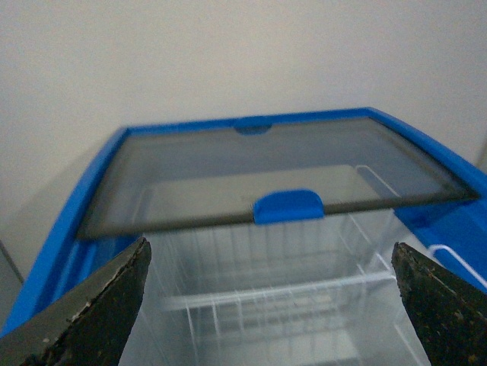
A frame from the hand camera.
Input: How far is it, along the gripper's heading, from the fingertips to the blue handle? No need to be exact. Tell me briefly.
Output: 20 centimetres in the pointing direction.
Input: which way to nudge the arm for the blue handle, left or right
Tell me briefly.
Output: right
